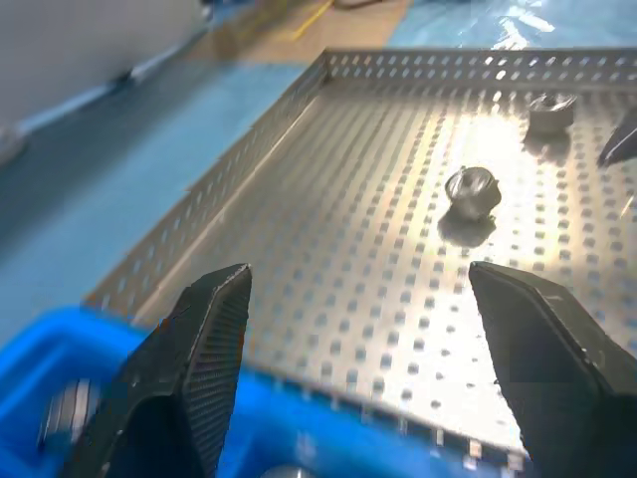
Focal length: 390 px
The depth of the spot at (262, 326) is 25.0 cm.
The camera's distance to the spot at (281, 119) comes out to 42.4 cm.
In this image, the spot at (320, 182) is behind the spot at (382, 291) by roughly 9.7 cm.
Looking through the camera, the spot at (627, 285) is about 22.5 cm away.
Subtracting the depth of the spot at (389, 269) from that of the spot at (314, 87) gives 21.0 cm.
